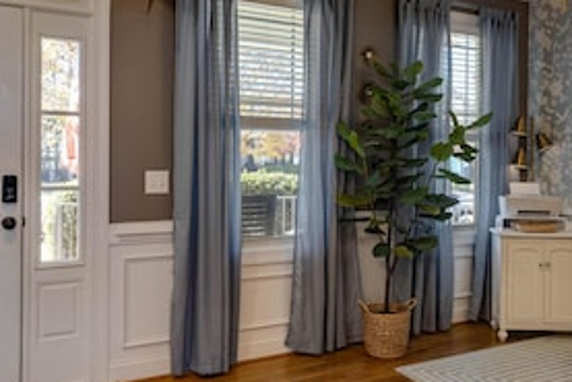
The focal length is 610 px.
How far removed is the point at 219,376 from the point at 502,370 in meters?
1.70

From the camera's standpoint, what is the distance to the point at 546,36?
15.4 feet

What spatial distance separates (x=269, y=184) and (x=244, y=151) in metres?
0.27

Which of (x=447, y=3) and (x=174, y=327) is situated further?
(x=447, y=3)

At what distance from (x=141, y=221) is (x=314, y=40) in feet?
5.17

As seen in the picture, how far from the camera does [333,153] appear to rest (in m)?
4.01

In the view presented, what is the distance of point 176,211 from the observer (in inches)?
145

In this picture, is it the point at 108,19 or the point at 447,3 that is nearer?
the point at 108,19

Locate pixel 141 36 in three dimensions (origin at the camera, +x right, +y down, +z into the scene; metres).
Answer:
(-0.80, -0.89, 3.58)

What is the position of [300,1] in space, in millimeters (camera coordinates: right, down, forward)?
(107, -1256, 4003)

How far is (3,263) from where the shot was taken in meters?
3.41

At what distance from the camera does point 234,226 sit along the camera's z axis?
12.4ft

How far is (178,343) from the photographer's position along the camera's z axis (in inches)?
147

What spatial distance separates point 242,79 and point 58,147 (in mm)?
1141

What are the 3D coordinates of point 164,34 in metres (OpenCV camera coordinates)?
(-0.69, -0.92, 3.64)

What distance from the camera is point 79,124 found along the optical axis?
139 inches

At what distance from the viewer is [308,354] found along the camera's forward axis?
4.05 metres

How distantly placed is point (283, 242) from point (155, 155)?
39.8 inches

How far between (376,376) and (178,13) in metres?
2.42

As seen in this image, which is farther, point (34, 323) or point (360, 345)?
point (360, 345)

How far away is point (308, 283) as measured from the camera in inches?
158
